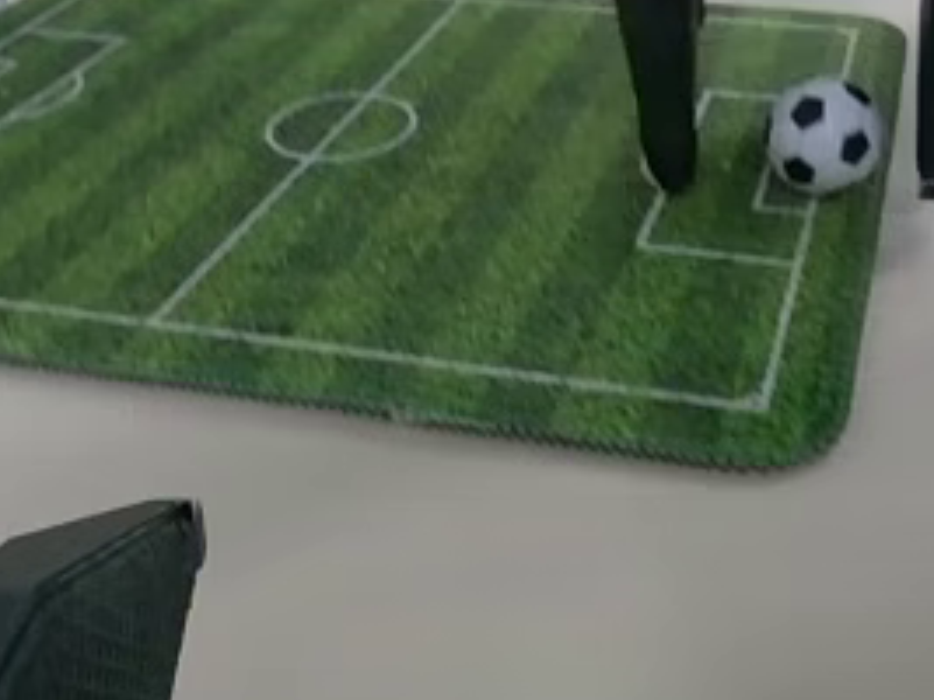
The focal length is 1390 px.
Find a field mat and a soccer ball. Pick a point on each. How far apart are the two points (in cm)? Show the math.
Field mat: at (292, 190), depth ≈ 27.3 cm
Soccer ball: at (827, 138), depth ≈ 26.2 cm
Difference in the image plane ≈ 10.4 cm
Depth difference = 27.3 − 26.2 = 1.1 cm
Total distance = √(difference in the image plane² + depth difference²) = √(10.4² + 1.1²) = 10.5 cm
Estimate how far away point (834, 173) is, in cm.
26.5
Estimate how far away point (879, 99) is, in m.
0.306
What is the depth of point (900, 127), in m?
0.296
